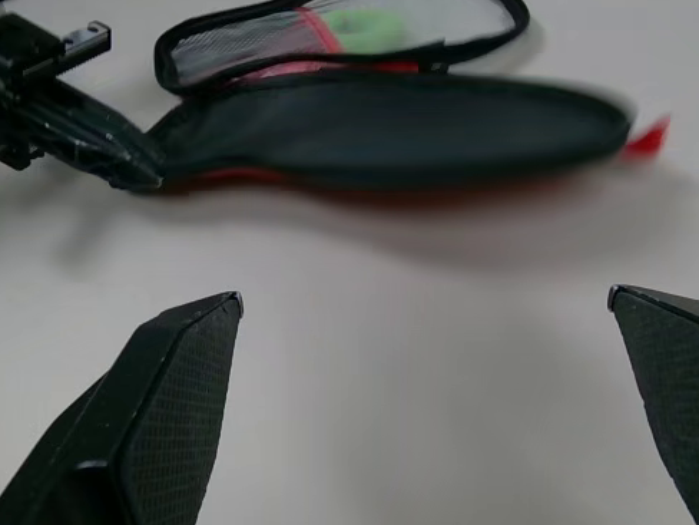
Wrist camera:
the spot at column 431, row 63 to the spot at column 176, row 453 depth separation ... 308 millimetres
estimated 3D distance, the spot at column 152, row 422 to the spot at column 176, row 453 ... 9 millimetres
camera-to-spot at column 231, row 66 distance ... 402 millimetres
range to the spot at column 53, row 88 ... 304 millimetres
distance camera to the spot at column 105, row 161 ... 305 millimetres
